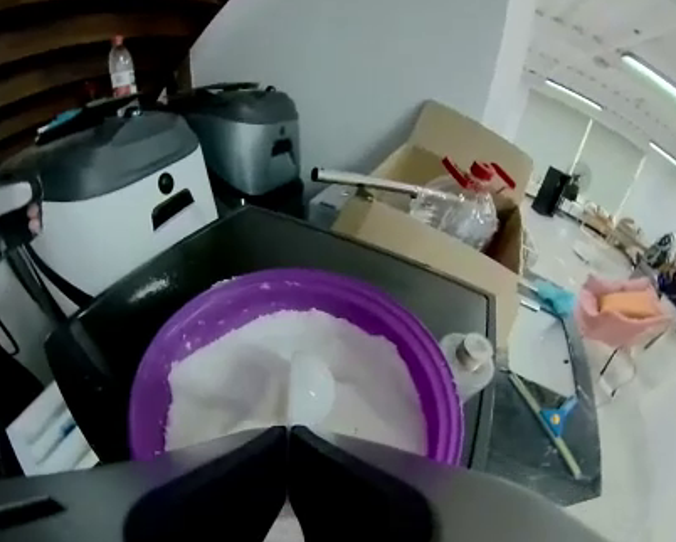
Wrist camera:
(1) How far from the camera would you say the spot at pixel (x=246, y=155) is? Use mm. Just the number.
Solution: 945
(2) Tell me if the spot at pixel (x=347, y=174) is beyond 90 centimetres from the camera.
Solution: no
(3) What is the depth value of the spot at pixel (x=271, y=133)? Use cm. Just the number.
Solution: 98.0
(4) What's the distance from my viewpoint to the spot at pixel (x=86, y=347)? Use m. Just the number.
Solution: 0.238
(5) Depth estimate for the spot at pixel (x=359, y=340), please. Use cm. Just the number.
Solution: 17.4
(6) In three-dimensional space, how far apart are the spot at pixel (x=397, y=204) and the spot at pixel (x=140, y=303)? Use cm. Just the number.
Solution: 80.1
